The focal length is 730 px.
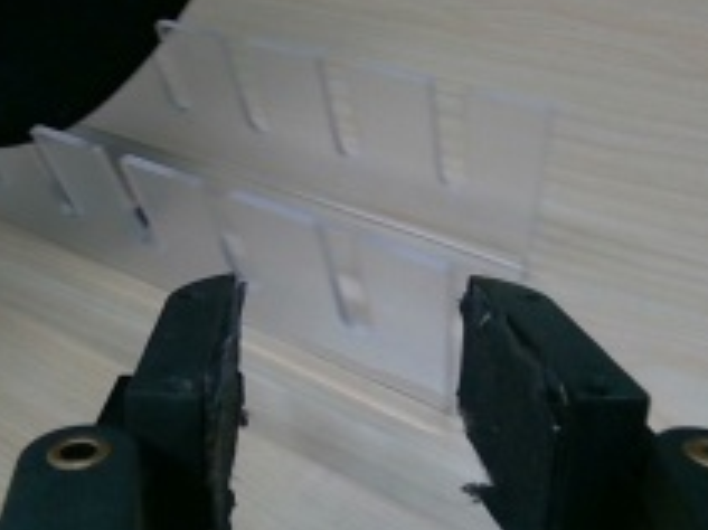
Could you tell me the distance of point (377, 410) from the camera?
8.75 inches

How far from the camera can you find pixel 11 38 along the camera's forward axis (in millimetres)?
218

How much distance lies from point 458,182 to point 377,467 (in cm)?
9.5

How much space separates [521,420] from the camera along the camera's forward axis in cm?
8.2

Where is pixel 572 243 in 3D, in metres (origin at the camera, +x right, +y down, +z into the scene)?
(0.075, -0.007, 0.262)

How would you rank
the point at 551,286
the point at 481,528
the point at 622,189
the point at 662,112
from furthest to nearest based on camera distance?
the point at 662,112
the point at 622,189
the point at 551,286
the point at 481,528

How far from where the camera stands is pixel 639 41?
0.34m

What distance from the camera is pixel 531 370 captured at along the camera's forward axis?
0.261 feet

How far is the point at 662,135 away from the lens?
29.5 cm

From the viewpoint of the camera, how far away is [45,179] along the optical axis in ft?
0.78

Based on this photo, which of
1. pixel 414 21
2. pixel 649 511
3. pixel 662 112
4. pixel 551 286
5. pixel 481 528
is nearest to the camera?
pixel 649 511

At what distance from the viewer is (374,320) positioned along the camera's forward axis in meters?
0.20

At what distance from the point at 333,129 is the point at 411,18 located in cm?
14.5

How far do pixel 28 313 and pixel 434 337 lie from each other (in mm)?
155

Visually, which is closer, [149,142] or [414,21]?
[149,142]

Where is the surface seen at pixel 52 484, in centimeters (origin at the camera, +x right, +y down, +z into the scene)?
(-2.7, 1.9, 6.2)

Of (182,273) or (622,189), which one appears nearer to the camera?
(182,273)

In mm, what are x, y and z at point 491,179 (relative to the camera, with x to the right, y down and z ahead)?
(42, -26, 230)

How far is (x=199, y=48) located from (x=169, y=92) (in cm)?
3.0

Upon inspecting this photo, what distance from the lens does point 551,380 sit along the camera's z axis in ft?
0.25

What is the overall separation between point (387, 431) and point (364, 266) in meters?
0.06

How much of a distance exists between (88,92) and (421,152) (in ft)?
0.36
